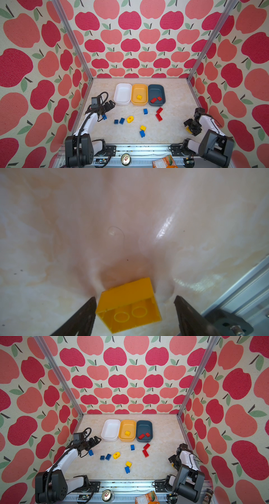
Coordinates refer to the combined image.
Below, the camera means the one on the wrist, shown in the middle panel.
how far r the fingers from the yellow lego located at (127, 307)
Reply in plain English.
From the end effector fingertips to the yellow lego located at (127, 307) it is 1.7 cm.

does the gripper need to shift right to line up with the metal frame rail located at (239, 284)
yep

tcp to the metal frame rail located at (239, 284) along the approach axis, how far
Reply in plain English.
The along-axis distance from the fingertips to the metal frame rail located at (239, 284) works out to 1.4 cm.

